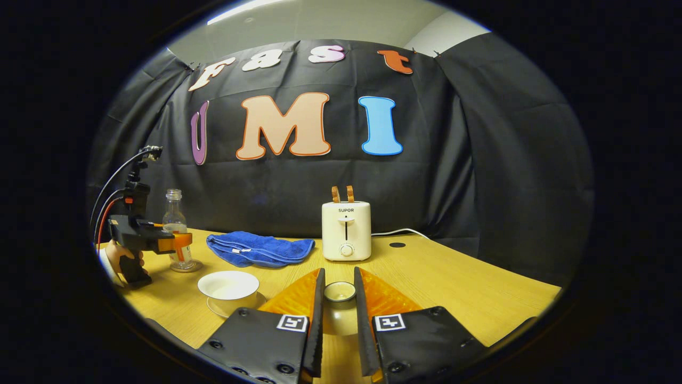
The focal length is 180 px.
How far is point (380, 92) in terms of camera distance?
65.9cm

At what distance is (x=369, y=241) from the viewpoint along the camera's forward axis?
448mm

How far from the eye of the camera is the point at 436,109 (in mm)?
642

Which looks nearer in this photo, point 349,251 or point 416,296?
point 416,296

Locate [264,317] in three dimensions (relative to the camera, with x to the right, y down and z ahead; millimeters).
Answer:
(-38, 68, 58)

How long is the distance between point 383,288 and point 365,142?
2.128 ft

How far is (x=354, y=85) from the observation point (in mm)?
647

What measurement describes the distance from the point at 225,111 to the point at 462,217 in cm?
121.5

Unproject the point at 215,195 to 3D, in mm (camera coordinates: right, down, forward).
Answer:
(-567, -2, 621)

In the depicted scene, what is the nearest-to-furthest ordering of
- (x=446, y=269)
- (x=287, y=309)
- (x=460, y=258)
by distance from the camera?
(x=287, y=309), (x=446, y=269), (x=460, y=258)

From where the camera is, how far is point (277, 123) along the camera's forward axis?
0.616 meters

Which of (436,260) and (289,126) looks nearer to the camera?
(436,260)

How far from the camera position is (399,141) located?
0.663 meters

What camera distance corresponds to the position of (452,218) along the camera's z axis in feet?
2.132

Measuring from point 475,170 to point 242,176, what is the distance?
3.305ft

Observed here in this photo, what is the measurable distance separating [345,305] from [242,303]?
6.06 inches

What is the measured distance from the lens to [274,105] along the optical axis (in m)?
0.604
